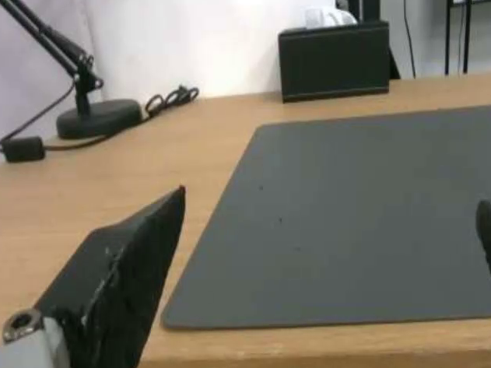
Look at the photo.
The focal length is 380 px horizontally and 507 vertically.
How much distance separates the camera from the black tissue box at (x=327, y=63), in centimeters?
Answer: Around 69.8 centimeters.
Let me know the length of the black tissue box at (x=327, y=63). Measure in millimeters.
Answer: Around 199 millimeters.
